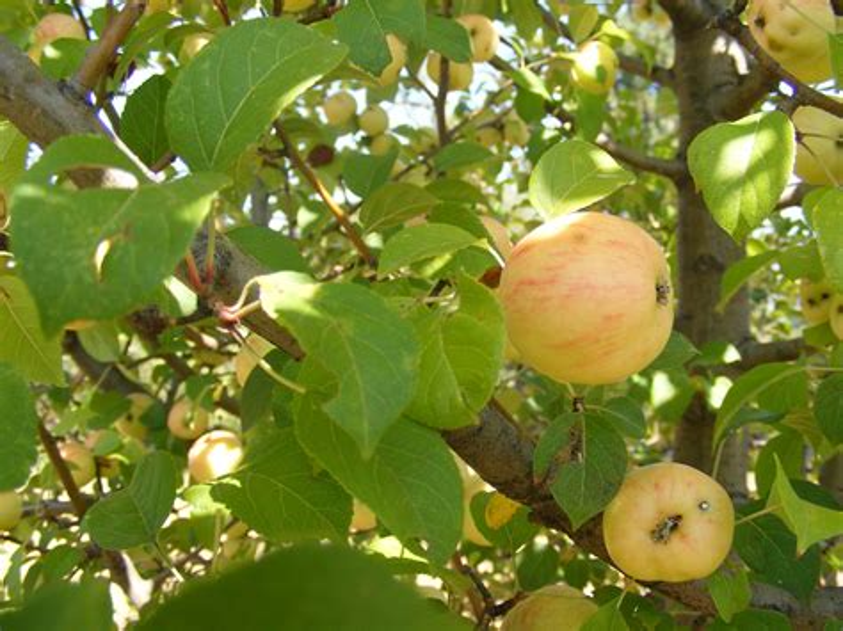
**Width across the green leaf at (102, 240), please. (in cm) A rough figure will do. Say it as you would aloud.**
five centimetres

**Would a 10 centimetres slot accommodate the unripe apple at (587, 299) widthwise? Yes or no?**
yes

**What's the distance from my viewpoint to the green leaf at (102, 240) in cm? A rough figure will do. Say it as you would aloud.**
thirty-two centimetres

**what depth is the unripe apple at (587, 299) at
(in cm) A rough figure will do. Say it as you would aloud.**
forty-five centimetres

